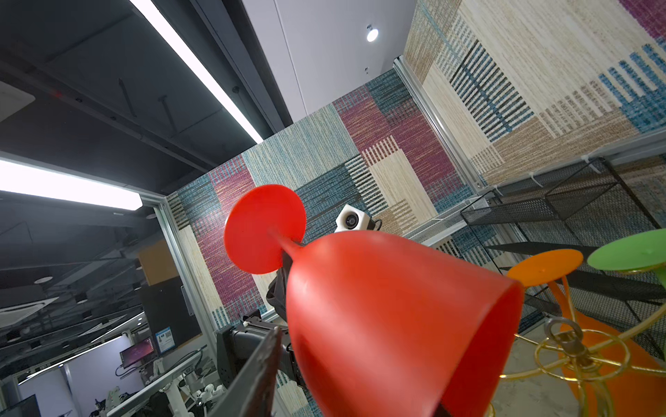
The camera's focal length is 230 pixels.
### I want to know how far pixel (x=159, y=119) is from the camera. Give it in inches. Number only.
111.0

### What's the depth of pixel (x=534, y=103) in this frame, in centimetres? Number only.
51.8

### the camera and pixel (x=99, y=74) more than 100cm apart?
yep

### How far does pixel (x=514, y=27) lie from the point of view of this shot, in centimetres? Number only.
47.4

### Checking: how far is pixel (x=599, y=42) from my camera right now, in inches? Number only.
14.9

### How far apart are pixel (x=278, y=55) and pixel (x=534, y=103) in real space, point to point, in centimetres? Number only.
203.0

